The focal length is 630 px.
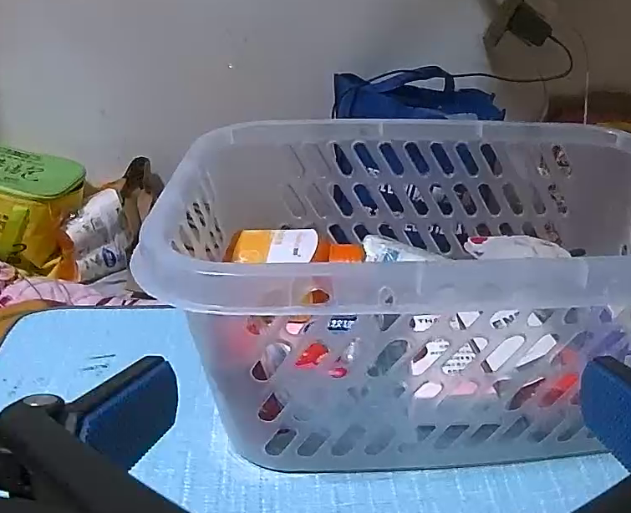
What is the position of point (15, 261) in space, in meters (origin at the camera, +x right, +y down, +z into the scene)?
(-0.521, 0.014, 0.990)

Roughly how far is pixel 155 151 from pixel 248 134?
29.46 inches

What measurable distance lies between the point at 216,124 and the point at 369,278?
2.896ft

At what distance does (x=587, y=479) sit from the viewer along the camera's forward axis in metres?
0.28

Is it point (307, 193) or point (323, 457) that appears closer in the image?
point (323, 457)

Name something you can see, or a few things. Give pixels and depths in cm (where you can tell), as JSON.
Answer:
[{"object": "green tin", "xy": [2, 196], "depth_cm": 94.4}, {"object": "clear slotted plastic basket", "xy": [445, 288]}, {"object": "orange-capped bottle", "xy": [287, 248]}, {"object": "light blue mat", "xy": [379, 497], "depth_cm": 28.6}]

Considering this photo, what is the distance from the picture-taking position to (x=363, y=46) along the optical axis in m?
0.98

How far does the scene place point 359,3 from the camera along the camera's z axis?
3.115 ft

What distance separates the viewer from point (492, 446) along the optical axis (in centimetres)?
28.9

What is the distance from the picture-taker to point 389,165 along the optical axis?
0.39 meters

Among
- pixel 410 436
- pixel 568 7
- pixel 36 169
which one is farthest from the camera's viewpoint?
pixel 36 169

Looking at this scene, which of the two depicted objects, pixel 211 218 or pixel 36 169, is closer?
pixel 211 218

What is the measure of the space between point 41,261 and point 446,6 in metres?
0.81

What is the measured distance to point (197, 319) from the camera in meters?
0.25

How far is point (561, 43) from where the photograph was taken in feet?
3.12

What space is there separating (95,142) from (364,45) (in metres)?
0.51

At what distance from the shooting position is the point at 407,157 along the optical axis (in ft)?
1.28

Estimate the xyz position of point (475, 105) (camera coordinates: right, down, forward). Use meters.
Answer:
(0.259, -0.245, 0.968)
